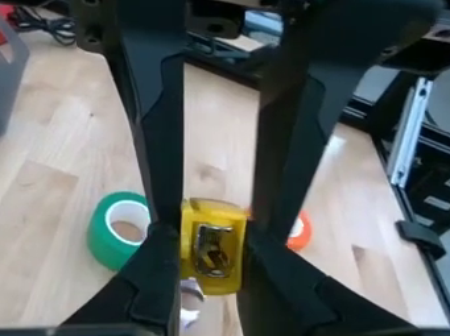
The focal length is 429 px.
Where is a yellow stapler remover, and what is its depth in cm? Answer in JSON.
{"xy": [214, 244], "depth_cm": 9.9}
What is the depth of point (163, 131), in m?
0.11
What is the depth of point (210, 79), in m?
0.59
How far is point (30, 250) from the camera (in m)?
0.31
